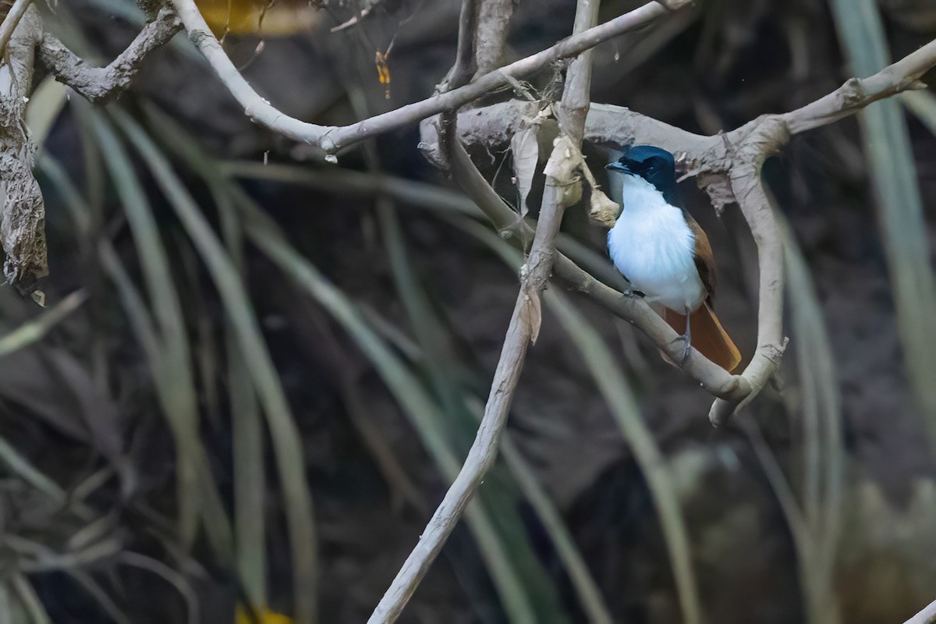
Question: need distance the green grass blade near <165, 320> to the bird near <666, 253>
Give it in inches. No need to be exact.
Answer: Approximately 17in

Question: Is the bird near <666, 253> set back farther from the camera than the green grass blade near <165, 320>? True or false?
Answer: False

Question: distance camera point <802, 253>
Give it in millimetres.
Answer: Approximately 812mm

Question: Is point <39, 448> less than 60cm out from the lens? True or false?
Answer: False

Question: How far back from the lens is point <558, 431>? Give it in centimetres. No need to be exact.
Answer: Approximately 87cm

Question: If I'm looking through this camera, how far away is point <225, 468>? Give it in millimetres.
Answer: Approximately 897mm

